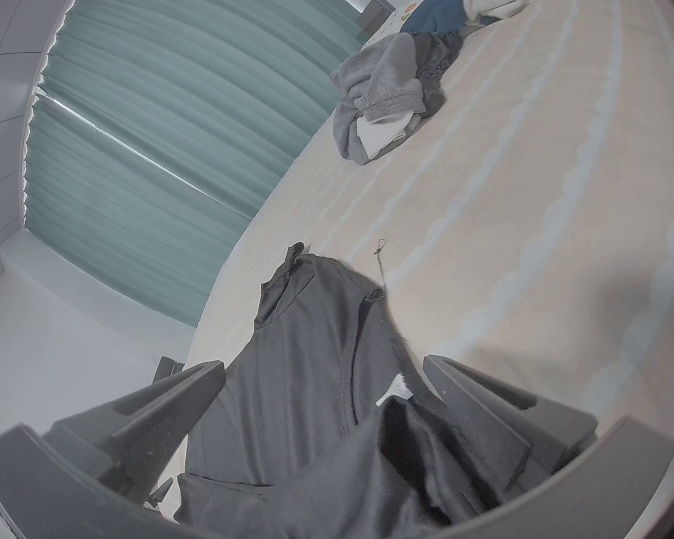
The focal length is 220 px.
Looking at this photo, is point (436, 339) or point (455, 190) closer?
point (436, 339)

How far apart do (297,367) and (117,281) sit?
8.719ft

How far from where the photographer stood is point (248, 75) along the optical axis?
1.020 meters

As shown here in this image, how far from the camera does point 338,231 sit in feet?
1.009

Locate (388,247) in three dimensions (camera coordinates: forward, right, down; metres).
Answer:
(0.214, 0.051, -0.021)

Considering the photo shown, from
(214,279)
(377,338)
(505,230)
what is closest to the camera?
(505,230)

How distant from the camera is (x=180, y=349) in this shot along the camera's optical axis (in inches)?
78.85

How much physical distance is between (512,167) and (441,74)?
0.296 m

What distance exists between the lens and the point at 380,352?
0.160 meters

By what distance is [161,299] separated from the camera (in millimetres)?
1933

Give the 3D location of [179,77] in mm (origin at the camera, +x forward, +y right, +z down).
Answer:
(883, -1013, -1252)

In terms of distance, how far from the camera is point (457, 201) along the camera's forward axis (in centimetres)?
17.0

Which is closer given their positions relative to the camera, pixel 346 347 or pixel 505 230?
pixel 505 230

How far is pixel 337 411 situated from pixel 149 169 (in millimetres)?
1960

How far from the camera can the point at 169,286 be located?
1865mm

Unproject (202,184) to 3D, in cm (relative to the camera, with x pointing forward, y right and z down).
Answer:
(138.4, -100.5, -63.4)

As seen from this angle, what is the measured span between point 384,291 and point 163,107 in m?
1.821

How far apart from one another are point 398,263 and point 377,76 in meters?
0.270

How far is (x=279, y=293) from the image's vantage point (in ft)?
1.164

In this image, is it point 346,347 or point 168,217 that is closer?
point 346,347

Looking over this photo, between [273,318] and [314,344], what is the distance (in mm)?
133

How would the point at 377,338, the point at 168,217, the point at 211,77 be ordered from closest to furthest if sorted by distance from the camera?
1. the point at 377,338
2. the point at 211,77
3. the point at 168,217

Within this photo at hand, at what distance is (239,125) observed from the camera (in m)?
1.203
